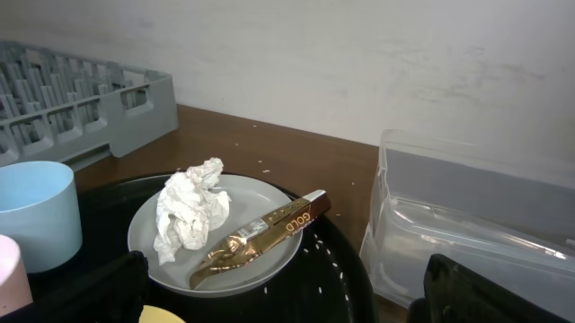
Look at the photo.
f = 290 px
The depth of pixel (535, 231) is 39 cm.
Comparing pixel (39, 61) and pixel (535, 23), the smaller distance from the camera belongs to pixel (535, 23).
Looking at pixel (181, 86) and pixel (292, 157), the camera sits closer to pixel (292, 157).
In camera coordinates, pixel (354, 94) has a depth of 59 cm.
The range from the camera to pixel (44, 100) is 55 cm.
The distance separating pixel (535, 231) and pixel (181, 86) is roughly 71 cm.
